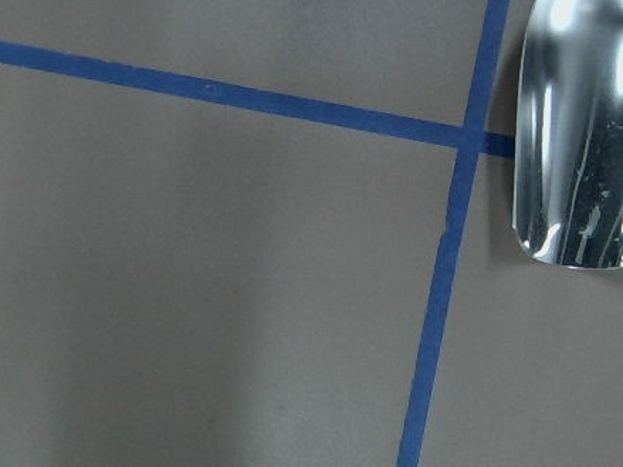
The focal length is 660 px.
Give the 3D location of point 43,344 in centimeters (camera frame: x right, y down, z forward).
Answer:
(-12.4, 5.1, 30.4)

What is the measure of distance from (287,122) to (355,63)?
42 millimetres

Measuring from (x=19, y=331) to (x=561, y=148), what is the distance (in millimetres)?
257

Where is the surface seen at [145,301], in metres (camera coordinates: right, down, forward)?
(-0.077, 0.032, 0.304)

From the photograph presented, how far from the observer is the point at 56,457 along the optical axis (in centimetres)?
30.6

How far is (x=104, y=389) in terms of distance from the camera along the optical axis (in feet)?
1.002

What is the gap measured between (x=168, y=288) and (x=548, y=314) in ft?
0.582

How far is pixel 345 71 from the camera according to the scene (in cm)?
30.1

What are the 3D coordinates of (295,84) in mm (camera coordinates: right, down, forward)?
(-7, -69, 301)

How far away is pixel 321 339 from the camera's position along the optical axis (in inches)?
12.04

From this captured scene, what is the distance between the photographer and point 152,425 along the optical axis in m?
0.306

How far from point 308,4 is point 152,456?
0.221 meters

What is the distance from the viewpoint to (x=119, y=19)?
0.981 feet

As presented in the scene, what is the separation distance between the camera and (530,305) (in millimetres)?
306

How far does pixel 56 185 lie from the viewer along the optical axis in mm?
302

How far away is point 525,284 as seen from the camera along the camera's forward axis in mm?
306

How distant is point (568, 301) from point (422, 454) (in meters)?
0.099

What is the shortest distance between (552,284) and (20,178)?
0.251m
